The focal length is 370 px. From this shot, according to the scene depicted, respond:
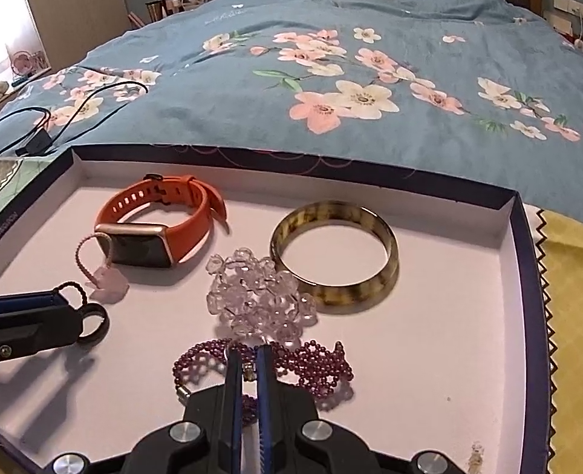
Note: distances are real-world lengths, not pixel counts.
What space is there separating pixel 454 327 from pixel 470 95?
21.72 inches

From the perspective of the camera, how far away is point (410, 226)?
0.193 metres

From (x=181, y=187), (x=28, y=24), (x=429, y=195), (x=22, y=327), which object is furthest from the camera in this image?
(x=28, y=24)

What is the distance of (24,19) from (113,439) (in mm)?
2632

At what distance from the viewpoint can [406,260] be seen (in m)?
0.179

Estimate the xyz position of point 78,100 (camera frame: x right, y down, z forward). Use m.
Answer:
(-0.472, -0.326, 0.709)

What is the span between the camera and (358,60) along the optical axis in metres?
0.592

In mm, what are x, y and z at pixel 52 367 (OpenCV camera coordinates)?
(-114, 62, 143)

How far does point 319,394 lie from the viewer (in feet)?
0.431

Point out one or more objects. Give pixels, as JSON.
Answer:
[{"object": "purple beaded bracelet", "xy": [305, 371]}]

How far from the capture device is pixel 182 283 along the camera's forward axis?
0.581ft

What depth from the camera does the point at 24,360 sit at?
0.146 metres

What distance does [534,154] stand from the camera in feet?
1.294

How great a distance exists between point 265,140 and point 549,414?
1.222ft

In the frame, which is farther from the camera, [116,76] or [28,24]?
[28,24]

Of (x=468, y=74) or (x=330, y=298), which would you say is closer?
(x=330, y=298)

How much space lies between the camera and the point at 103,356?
14.8cm

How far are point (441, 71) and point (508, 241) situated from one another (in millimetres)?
595
